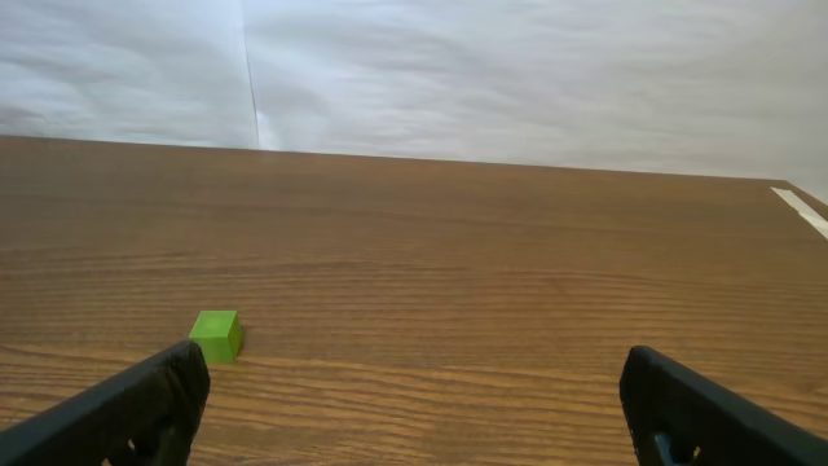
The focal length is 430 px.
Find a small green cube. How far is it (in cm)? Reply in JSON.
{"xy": [216, 330], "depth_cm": 29.3}
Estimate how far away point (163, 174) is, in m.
0.552
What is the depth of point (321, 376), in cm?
29.8
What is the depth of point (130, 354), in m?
0.305
